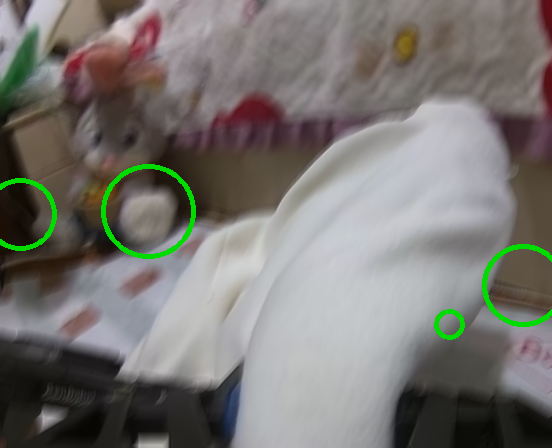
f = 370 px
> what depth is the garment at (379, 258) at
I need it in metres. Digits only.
0.115
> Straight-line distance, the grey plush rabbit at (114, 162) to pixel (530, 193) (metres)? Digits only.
0.693
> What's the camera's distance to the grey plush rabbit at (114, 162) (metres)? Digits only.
0.695
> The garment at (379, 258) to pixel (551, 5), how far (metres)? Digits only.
0.358
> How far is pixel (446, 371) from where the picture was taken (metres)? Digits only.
0.318
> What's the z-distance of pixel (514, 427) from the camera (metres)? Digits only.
0.061
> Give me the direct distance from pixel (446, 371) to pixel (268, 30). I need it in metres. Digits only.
0.516
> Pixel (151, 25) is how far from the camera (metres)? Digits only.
0.794
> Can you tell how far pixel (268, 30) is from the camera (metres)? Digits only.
0.526
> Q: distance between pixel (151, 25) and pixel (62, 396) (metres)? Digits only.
0.876
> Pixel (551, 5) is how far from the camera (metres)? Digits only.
0.252
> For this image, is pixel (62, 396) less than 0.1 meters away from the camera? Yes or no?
No.
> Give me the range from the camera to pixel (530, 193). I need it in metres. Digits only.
0.354
